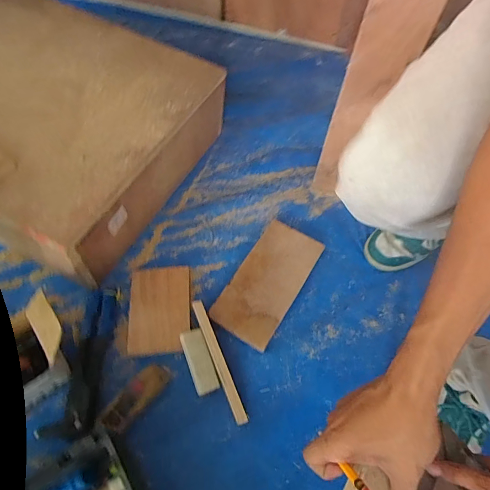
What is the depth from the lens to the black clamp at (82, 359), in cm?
58.1
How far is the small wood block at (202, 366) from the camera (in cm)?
58.9
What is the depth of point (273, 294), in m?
0.68
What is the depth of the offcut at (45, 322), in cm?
51.6
